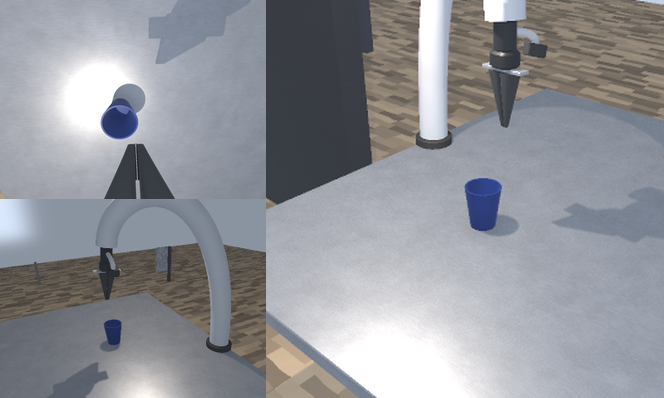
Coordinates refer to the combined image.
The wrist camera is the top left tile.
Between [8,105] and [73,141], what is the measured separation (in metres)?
0.168

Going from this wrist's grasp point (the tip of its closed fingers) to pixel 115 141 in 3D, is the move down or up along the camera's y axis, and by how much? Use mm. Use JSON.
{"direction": "down", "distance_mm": 67}

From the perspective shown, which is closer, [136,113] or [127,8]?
[127,8]

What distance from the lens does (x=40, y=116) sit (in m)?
0.316

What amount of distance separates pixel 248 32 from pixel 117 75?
0.312m

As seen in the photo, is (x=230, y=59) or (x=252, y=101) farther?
(x=252, y=101)

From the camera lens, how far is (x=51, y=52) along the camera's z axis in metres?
0.279

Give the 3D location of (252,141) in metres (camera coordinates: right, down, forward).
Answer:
(0.349, 0.124, 0.384)

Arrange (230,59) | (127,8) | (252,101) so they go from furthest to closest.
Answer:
(252,101)
(230,59)
(127,8)

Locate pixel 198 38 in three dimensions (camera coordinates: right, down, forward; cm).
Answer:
(14.5, -13.5, 29.2)

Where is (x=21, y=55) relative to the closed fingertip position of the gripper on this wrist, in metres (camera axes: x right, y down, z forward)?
(-0.235, -0.136, 0.152)

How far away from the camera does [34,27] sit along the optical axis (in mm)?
264

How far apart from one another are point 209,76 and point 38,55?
1.279 feet

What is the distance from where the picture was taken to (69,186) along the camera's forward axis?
0.381 meters

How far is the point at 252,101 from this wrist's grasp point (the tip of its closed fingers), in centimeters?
38.4

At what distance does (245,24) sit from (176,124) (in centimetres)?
27.4

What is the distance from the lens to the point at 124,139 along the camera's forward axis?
351 mm

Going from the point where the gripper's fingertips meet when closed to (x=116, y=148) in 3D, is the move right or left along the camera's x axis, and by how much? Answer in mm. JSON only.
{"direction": "left", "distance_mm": 47}

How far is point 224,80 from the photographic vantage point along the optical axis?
1.064ft

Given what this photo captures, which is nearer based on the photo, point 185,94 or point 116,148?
point 185,94

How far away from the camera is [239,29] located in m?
0.293

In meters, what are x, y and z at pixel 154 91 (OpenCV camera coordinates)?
(0.052, -0.018, 0.320)

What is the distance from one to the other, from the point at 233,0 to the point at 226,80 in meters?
0.169

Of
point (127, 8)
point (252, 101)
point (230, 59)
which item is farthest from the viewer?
point (252, 101)

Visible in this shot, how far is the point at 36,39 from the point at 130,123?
0.855 ft

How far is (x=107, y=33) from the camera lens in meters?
0.276

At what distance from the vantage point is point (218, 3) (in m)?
0.275
